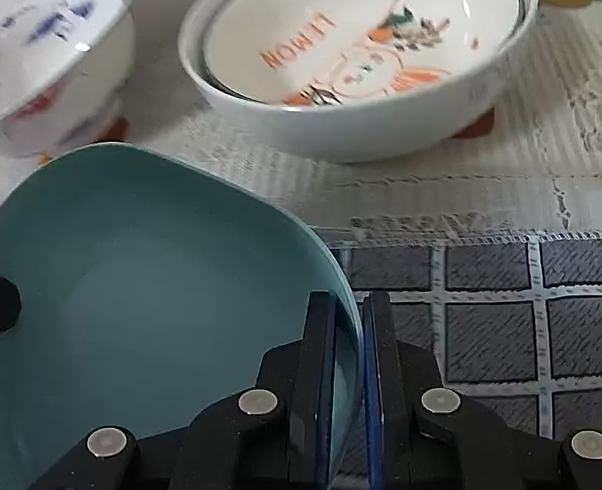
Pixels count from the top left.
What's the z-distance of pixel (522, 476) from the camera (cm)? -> roughly 6.6cm
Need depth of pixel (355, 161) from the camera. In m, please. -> roughly 0.231m
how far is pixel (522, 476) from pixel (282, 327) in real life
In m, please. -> roughly 0.088m
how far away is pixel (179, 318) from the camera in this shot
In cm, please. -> roughly 15.5cm
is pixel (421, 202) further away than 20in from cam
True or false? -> false
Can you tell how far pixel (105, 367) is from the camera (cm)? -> roughly 15.7cm
